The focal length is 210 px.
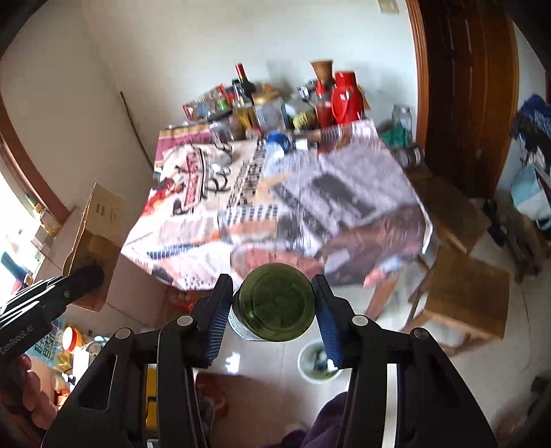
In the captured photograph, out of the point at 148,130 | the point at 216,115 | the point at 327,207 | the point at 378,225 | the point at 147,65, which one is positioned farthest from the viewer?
the point at 148,130

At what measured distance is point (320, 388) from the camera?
2.354ft

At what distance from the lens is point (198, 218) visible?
50.0 cm

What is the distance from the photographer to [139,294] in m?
0.96

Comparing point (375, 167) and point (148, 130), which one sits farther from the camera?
point (148, 130)

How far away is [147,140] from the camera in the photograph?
3.442ft

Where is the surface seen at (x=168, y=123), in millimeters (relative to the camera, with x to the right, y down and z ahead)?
(-552, -571, 970)

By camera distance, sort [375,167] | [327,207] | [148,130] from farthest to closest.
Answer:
[148,130] → [375,167] → [327,207]

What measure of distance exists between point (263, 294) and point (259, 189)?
423 mm

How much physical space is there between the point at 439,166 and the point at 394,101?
3.478 feet

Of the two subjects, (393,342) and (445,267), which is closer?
(393,342)

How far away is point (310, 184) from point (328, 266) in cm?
18.5

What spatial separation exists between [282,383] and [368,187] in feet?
2.91

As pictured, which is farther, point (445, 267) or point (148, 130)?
point (148, 130)

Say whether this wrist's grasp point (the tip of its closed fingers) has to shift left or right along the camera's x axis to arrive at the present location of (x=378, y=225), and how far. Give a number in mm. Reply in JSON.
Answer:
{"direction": "right", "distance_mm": 193}

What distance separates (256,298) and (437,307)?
60.8cm

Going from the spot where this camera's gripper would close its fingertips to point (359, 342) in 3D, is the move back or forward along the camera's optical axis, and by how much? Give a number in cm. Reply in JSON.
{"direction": "back", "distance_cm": 6.2}

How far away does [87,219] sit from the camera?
0.402ft

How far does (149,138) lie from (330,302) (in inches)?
52.30

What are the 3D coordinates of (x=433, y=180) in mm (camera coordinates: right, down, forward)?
(723, -210, 711)

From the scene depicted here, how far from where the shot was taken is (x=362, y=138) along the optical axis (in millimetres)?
557

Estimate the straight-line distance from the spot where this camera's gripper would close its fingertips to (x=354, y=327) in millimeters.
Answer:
66

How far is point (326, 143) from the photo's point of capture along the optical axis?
0.58 metres

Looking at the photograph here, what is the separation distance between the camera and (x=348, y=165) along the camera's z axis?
1.580 ft

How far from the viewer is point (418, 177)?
0.76 metres

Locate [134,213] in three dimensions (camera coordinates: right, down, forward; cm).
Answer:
(-75.5, -8.3, 101.1)

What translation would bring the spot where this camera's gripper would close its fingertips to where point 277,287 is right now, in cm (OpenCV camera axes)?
(0.3, -0.7, -2.5)
